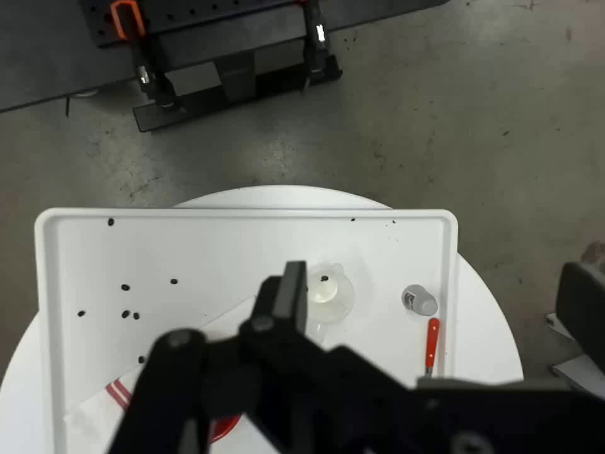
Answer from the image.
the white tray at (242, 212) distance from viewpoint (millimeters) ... 737
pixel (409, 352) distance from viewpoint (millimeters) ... 785
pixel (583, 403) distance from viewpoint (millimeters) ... 88
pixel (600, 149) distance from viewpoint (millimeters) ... 1661
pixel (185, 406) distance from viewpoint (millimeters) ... 90
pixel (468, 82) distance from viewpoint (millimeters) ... 1603
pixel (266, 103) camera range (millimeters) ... 1572
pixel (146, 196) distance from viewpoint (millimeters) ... 1574
